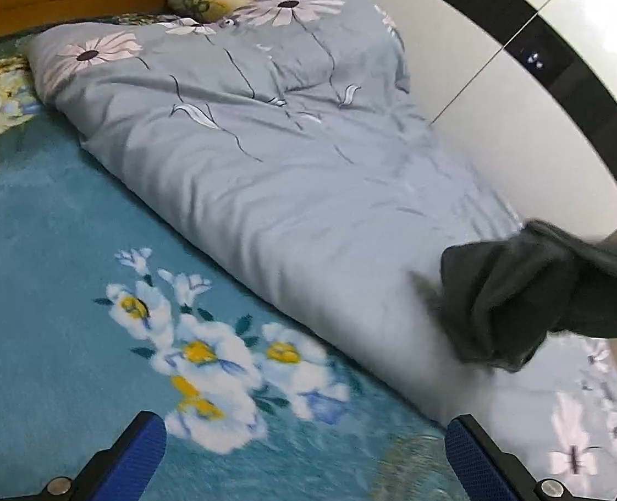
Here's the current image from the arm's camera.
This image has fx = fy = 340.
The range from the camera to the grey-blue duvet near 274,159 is 415 mm.
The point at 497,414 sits 319 mm from the camera.
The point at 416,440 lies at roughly 296 mm from the camera.
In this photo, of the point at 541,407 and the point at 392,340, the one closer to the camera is the point at 392,340.
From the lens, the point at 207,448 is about 212 mm away.
